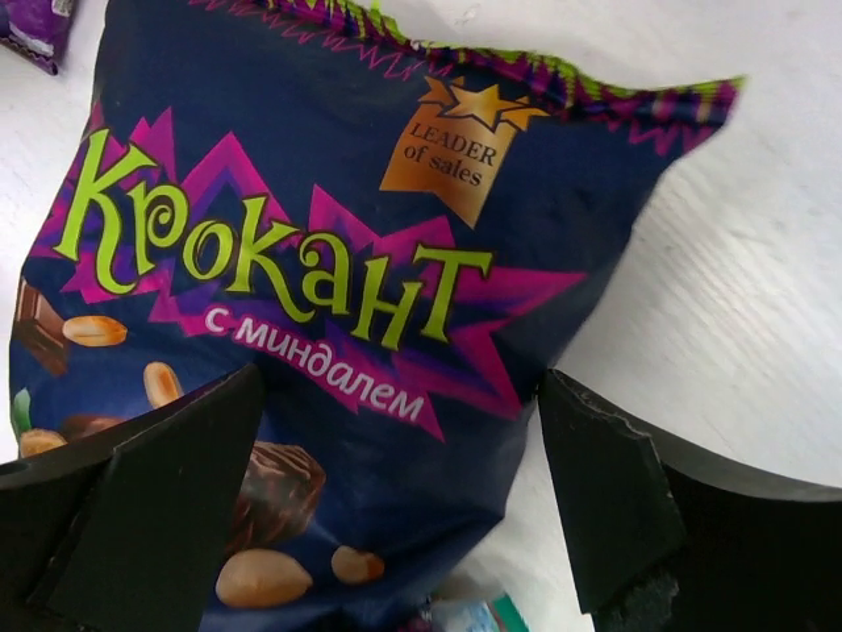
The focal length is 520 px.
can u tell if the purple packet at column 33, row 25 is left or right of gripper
Left, judging by the image.
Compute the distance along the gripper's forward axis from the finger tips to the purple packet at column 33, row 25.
About 12.8 cm along the axis.
